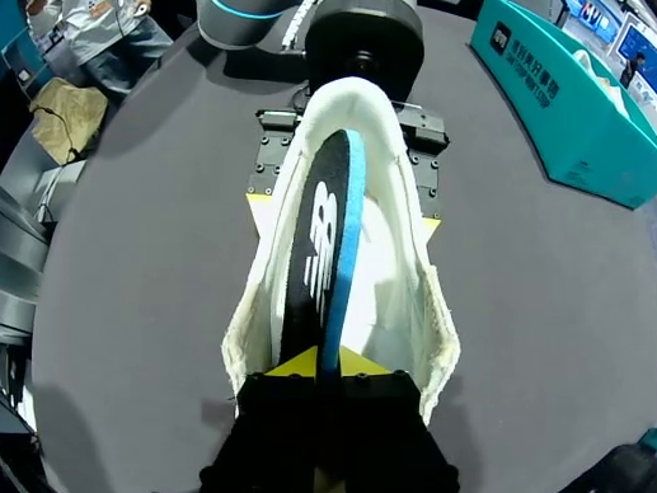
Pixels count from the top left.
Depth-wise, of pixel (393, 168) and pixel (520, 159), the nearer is pixel (393, 168).
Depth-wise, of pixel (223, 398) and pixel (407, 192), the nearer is pixel (407, 192).
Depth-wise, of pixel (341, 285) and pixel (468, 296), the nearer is pixel (341, 285).
